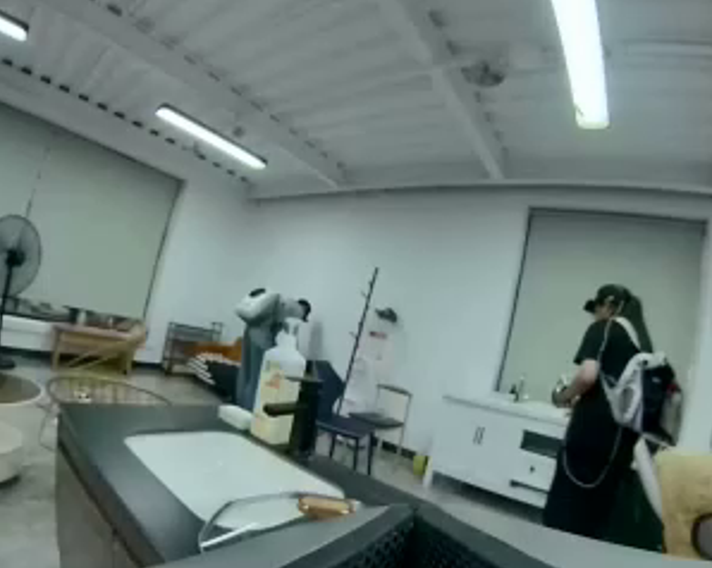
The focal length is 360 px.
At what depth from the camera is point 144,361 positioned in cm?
448.6

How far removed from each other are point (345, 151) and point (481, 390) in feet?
9.244

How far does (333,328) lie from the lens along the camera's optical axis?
3.948 metres

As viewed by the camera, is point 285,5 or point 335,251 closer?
point 285,5

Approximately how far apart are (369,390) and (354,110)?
2.512 metres

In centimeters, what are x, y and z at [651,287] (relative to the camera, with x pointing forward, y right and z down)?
(239.8, 239.4, -2.6)

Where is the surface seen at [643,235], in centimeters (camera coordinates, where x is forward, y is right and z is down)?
(253.4, 242.8, -48.3)

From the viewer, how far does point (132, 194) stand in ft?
14.316

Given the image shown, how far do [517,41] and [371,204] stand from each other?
248.7 centimetres

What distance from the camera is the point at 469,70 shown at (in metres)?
2.240

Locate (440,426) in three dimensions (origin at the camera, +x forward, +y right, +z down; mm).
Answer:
(2559, 633, 1082)

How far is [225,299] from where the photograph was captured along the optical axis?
5254mm

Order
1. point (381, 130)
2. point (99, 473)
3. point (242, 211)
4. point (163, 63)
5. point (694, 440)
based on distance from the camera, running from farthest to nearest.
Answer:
1. point (242, 211)
2. point (381, 130)
3. point (163, 63)
4. point (694, 440)
5. point (99, 473)

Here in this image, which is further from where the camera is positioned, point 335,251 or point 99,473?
point 335,251

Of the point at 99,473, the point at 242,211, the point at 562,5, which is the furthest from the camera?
the point at 242,211

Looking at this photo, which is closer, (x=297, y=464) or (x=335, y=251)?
(x=297, y=464)

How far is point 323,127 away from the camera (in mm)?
3495

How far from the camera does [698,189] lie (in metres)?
2.115

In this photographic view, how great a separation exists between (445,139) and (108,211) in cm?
402.9

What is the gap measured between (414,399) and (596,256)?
2.086 metres

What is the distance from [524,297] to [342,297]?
1920mm

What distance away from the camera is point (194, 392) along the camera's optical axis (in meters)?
3.908

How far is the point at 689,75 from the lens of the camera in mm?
1477
